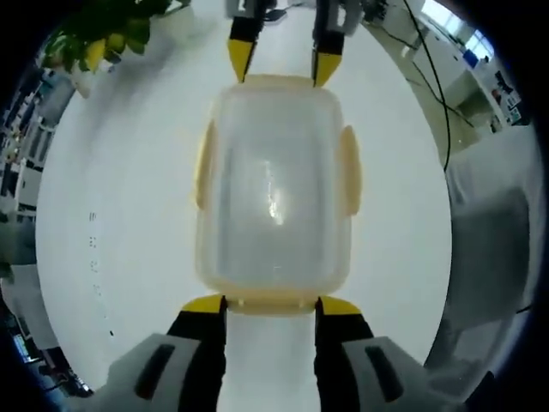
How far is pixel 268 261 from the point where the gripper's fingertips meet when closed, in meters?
0.036

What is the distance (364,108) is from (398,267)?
0.229 meters

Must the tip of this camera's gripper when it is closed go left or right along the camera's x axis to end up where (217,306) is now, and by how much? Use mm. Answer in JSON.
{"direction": "left", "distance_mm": 28}

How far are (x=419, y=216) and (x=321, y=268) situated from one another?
0.170 metres

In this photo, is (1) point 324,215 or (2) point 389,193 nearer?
(1) point 324,215

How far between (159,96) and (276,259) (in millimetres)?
325

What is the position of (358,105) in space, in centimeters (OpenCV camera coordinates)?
(12.9, -16.1, 21.3)

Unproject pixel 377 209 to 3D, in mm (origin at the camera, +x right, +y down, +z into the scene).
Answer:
(127, -5, 193)

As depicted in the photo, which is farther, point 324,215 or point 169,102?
point 169,102

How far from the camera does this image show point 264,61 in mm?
226

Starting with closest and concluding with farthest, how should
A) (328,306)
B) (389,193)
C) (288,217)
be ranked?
1. (328,306)
2. (288,217)
3. (389,193)

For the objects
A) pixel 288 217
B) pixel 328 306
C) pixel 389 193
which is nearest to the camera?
pixel 328 306

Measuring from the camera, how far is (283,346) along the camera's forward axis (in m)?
0.173

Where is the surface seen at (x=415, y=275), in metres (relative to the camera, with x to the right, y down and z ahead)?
(0.198, 0.087, 0.181)

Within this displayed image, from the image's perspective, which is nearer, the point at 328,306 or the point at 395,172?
the point at 328,306

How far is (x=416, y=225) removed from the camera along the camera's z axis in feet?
0.622

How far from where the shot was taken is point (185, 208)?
0.196 m

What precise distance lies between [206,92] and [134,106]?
163mm

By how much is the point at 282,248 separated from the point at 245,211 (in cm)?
4.8

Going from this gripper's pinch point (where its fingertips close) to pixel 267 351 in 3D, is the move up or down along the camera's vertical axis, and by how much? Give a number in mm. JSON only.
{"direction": "down", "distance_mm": 117}

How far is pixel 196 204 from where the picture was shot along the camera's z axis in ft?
0.644

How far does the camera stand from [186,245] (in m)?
0.191

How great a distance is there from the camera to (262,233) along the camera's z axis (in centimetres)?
16.4

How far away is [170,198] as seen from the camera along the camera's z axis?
198 mm

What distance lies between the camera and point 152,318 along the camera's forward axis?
0.178m

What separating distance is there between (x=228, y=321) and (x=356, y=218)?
189 millimetres

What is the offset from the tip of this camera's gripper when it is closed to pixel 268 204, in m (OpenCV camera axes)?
(-0.001, -0.058, 0.043)
